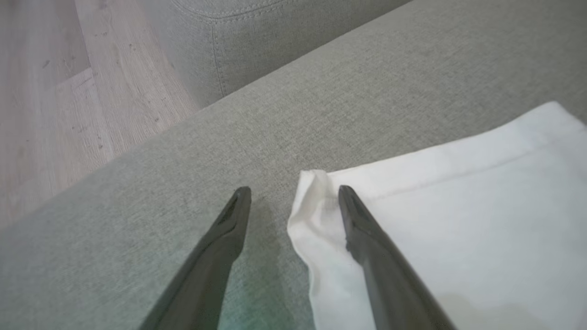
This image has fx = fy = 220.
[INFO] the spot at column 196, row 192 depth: 0.128 m
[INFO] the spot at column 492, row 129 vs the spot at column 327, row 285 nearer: The spot at column 327, row 285
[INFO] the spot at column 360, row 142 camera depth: 0.117 m
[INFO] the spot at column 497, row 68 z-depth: 0.127 m
